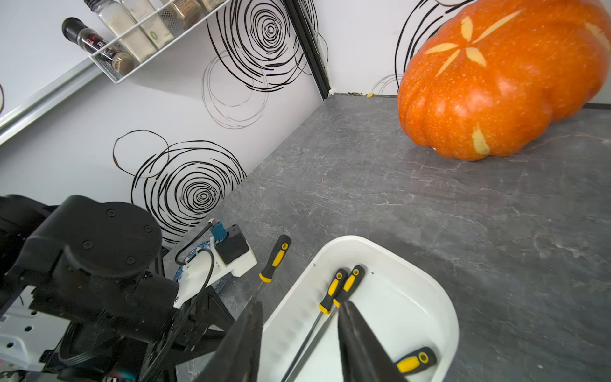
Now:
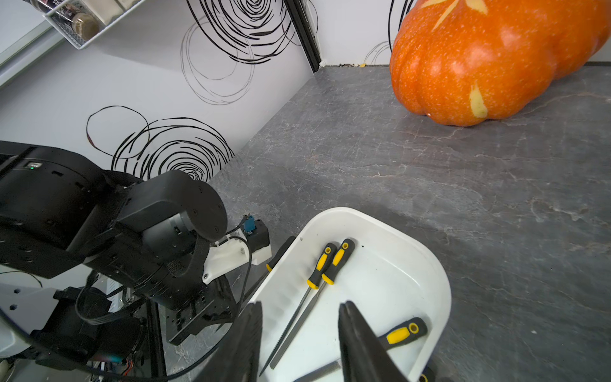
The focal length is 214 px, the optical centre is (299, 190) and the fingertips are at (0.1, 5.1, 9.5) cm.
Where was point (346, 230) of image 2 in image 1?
[356, 257]
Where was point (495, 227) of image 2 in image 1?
[500, 260]
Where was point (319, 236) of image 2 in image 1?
[331, 262]
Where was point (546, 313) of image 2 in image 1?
[551, 348]
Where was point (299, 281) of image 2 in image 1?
[311, 305]
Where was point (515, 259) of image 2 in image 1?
[520, 293]
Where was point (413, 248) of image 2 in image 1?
[422, 279]
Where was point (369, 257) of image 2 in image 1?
[378, 284]
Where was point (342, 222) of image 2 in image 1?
[353, 250]
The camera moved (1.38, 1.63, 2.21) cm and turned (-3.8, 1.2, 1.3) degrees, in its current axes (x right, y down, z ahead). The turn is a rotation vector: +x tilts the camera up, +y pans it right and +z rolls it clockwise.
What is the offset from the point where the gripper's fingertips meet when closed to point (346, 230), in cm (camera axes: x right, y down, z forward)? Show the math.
Same point in image 1: (356, 257)
Lens distortion: small, but non-square pixels can throw off triangulation
Depth ~ 29.3 cm
Right of the camera ~ 6.4 cm
Down from the camera ~ 5.2 cm
Offset = (right, down, depth) - fingertips = (6.4, 5.2, 29.3) - (0.1, 5.1, 9.5) = (6.3, 0.1, 19.8) cm
Would the fingertips close on that exact spot? no
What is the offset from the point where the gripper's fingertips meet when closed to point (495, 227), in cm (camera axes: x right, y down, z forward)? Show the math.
Same point in image 1: (500, 260)
Lens distortion: small, but non-square pixels can throw off triangulation
Depth ~ 23.8 cm
Right of the camera ~ 21.9 cm
Down from the camera ~ 3.9 cm
Offset = (right, down, depth) - fingertips = (21.9, 3.9, 23.8) - (0.1, 5.1, 9.5) = (21.8, -1.2, 14.3) cm
Would the fingertips close on that exact spot? no
